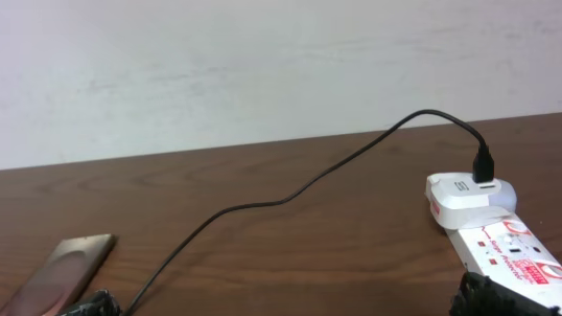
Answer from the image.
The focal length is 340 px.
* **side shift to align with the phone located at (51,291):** 241 millimeters left
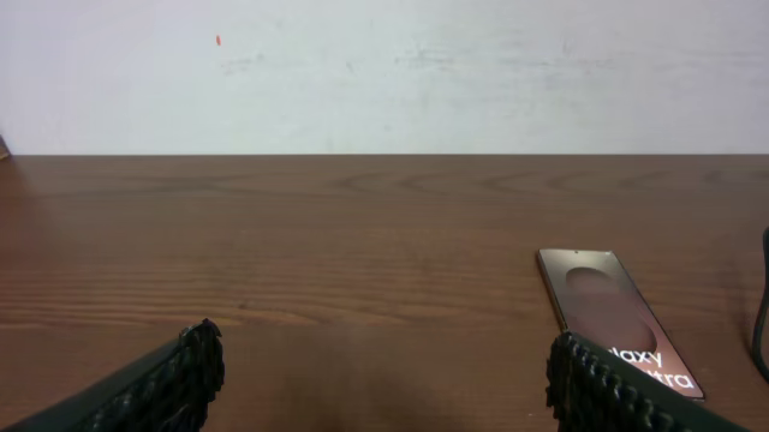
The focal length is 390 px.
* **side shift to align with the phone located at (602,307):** 183 millimeters right
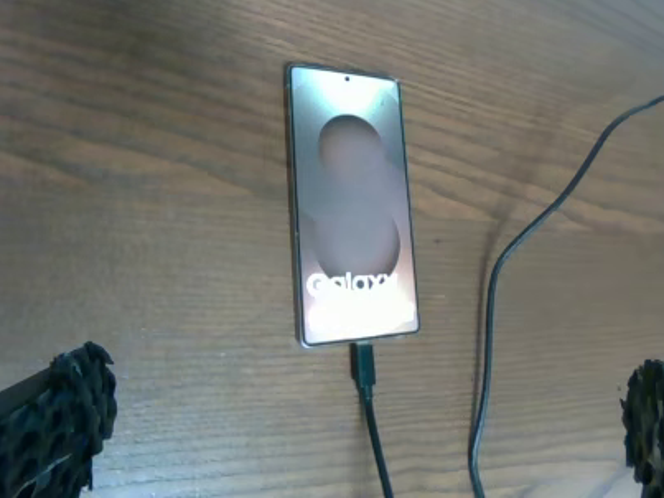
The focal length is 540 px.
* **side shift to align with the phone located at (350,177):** 12 millimeters left
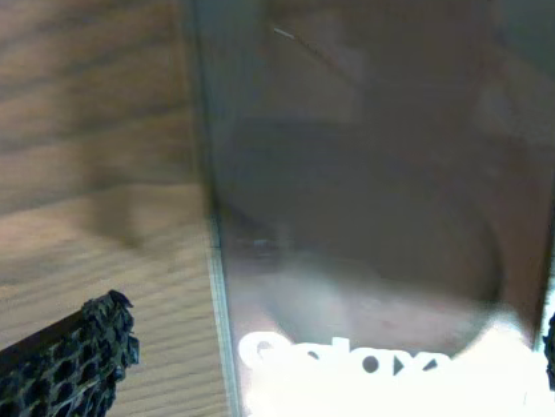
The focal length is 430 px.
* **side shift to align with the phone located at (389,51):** 11 millimeters right
